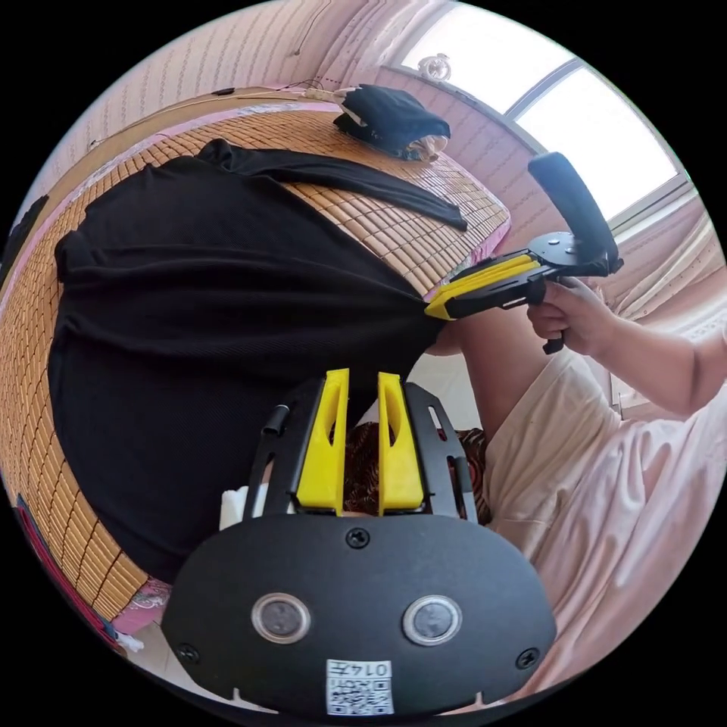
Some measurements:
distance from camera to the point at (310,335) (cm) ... 21.3
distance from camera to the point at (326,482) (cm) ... 6.5
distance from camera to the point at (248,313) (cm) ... 19.4
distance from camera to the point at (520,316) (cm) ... 29.6
